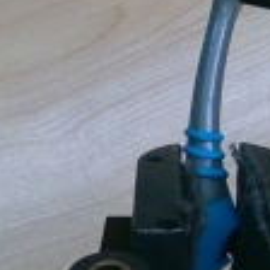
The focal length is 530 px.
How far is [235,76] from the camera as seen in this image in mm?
224

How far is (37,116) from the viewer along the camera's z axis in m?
0.217

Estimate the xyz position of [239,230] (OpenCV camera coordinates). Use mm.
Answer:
(19, 18, 95)

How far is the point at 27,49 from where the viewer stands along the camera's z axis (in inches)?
9.01

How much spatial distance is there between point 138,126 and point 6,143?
0.176 ft

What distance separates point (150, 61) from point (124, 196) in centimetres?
6.1

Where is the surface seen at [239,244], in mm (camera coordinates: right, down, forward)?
(19, 20, 95)

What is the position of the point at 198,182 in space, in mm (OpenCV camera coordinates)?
(12, 9, 95)

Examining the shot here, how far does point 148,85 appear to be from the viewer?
22.2 centimetres

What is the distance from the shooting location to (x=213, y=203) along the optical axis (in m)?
0.095

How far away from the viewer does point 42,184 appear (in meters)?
0.206

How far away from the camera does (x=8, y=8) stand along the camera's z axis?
237 millimetres

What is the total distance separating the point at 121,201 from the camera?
0.203 m

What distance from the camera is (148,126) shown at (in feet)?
0.706
